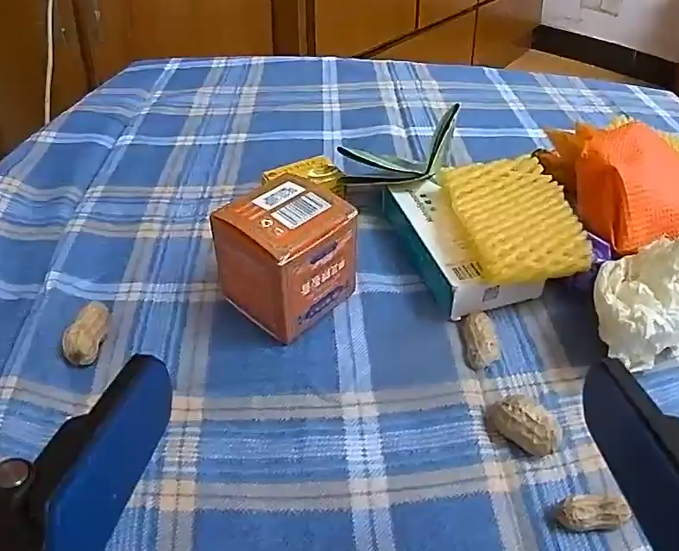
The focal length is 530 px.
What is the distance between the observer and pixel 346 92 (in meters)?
0.415

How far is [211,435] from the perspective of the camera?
0.625 feet

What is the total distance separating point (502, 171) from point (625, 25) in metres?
2.156

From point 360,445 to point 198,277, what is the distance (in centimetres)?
11.8

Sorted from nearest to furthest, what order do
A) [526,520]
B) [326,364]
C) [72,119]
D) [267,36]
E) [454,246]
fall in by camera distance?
[526,520]
[326,364]
[454,246]
[72,119]
[267,36]

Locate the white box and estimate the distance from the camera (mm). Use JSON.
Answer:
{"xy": [430, 244], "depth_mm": 241}

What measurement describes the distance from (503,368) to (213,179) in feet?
0.675

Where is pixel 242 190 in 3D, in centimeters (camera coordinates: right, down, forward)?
(-5.8, -4.9, 30.9)

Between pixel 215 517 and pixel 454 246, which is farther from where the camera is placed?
pixel 454 246

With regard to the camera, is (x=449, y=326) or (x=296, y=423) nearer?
(x=296, y=423)

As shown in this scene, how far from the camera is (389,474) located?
178 millimetres

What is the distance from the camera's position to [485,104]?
15.84 inches

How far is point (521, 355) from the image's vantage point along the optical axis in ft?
0.702

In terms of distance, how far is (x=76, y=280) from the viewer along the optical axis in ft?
0.814

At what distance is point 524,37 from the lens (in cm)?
194.0

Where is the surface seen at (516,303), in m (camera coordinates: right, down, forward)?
(0.082, 0.014, 0.237)

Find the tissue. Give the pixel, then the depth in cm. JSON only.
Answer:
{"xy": [650, 303], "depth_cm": 18.4}

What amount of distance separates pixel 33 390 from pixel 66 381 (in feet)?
0.053

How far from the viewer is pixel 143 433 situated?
0.097 metres
